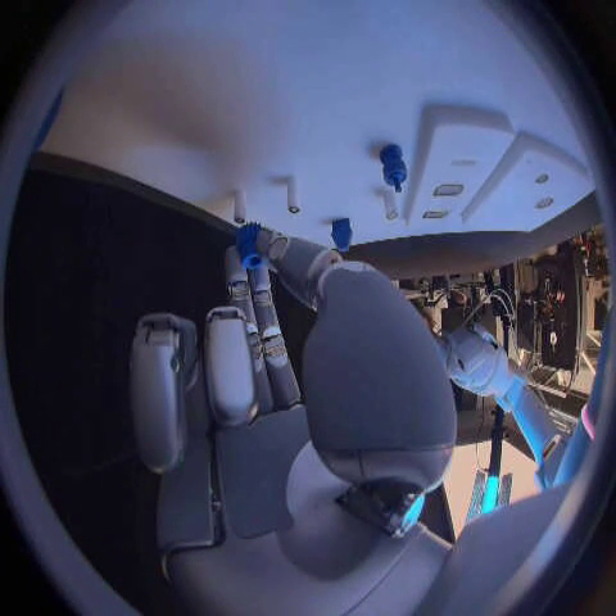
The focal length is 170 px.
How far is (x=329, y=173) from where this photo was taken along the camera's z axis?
10.4 cm

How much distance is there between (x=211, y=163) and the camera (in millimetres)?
83

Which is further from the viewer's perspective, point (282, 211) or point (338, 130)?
point (282, 211)

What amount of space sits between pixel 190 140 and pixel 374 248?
0.826ft

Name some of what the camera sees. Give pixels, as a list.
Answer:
- small blue peg [247, 243]

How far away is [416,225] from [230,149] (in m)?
0.185

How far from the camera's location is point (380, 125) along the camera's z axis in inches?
2.54

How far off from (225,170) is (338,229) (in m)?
0.112

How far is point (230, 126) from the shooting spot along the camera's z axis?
0.063 meters

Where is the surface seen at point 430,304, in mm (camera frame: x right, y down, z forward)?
(1097, -23, 1264)

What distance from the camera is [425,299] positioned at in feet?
4.268

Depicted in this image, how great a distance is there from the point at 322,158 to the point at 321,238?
0.391 ft

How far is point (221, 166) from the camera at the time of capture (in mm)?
87

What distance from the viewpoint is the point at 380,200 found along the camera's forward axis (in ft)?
0.432

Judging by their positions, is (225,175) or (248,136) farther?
(225,175)

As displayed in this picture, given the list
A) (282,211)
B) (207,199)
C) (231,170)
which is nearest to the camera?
(231,170)

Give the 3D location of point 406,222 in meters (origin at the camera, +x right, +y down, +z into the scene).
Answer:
(0.112, -0.075, 0.162)

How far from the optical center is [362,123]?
0.216ft
